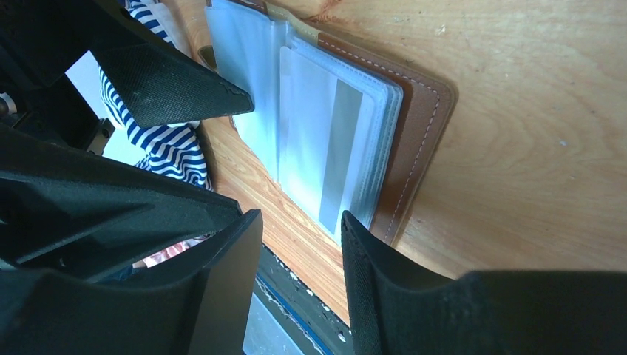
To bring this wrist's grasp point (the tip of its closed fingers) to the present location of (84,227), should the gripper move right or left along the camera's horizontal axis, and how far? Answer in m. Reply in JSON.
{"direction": "left", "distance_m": 0.077}

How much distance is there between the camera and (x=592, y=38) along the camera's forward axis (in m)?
0.068

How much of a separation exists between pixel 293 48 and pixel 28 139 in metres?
0.100

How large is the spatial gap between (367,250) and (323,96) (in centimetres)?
6.7

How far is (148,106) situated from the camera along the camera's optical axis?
0.193 metres

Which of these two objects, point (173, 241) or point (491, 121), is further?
point (173, 241)

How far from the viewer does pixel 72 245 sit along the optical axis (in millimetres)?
129

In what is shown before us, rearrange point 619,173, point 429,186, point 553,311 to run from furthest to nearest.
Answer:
point 429,186, point 619,173, point 553,311

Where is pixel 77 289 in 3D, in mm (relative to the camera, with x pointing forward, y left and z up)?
(37, 28, -14)

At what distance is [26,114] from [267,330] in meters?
0.397

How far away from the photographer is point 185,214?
0.420 feet

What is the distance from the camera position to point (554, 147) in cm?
8.1

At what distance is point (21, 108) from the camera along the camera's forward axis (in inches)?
5.63

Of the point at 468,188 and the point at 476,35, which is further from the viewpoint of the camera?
the point at 468,188

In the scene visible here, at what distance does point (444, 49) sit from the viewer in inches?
3.72

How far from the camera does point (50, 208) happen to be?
0.113 meters

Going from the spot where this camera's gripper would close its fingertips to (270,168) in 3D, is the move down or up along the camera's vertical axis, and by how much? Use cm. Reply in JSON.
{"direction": "up", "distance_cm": 2.4}

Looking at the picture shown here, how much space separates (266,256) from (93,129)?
0.194 meters

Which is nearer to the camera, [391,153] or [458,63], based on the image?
[458,63]

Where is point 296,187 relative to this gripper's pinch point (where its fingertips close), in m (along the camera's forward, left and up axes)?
(0.031, 0.002, 0.013)

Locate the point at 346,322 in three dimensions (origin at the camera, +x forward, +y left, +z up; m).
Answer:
(0.228, -0.026, -0.106)

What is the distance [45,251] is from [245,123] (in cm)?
13.2

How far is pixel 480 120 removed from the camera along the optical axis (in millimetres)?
94

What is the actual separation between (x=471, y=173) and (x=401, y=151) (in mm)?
26

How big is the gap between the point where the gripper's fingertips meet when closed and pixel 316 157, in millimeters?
30

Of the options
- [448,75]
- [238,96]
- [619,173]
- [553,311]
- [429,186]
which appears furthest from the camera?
[238,96]

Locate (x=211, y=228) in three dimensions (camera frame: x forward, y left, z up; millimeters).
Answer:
(137, 43, -23)
